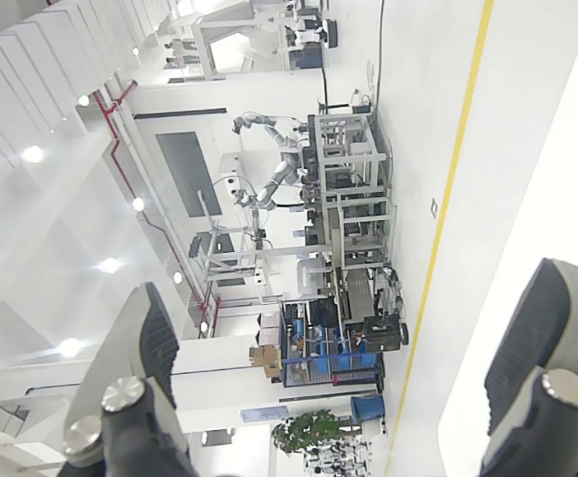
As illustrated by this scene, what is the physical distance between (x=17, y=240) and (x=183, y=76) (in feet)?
12.68

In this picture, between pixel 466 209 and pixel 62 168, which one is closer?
pixel 466 209

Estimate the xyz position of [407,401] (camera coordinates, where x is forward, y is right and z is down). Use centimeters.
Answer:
(399.1, 139.6, 189.9)

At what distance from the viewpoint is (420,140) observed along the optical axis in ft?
9.43

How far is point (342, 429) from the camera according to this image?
19.388 feet

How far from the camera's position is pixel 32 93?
3.99 meters

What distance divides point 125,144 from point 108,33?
1812 mm

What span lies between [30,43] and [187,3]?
3.56 meters

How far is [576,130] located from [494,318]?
0.26 meters

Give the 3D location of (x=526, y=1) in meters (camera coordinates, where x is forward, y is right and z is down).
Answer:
(1.395, 0.950, -0.938)

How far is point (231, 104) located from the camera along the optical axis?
21.886ft

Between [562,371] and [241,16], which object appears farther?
[241,16]

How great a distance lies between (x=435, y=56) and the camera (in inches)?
94.99

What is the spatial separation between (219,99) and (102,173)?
2248 millimetres

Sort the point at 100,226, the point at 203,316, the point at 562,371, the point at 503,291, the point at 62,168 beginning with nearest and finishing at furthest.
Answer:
the point at 562,371 < the point at 503,291 < the point at 62,168 < the point at 100,226 < the point at 203,316

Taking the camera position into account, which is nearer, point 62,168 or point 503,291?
point 503,291

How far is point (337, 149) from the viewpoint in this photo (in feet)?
14.18

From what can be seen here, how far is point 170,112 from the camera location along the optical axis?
22.581 feet

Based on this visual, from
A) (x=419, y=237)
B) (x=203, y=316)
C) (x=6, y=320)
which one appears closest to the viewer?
(x=419, y=237)

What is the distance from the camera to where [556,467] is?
5.6cm

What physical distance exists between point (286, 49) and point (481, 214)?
18.138ft

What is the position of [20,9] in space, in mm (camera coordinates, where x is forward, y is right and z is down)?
(4791, -3000, -2585)

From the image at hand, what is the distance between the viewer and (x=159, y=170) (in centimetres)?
728.3
